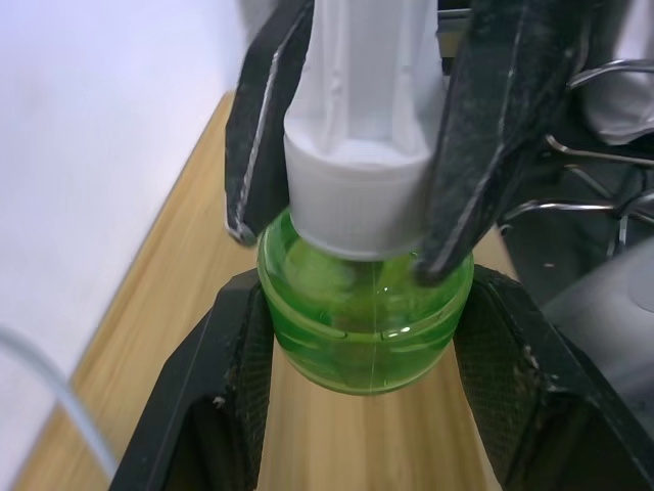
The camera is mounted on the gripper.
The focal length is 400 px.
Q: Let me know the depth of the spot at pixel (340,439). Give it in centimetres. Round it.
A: 22 cm
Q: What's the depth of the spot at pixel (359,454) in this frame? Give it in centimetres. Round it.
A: 21 cm
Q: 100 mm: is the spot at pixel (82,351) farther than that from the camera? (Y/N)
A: Y
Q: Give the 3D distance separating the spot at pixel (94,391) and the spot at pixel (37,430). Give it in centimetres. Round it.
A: 3 cm
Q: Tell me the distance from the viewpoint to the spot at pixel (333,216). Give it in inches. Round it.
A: 2 in
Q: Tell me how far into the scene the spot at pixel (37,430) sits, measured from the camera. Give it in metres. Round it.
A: 0.22 m
